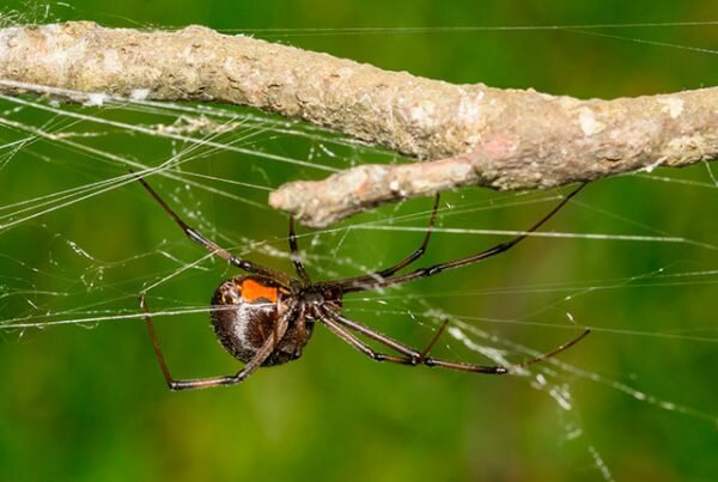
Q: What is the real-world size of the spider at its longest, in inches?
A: I'd guess 1.4 inches.
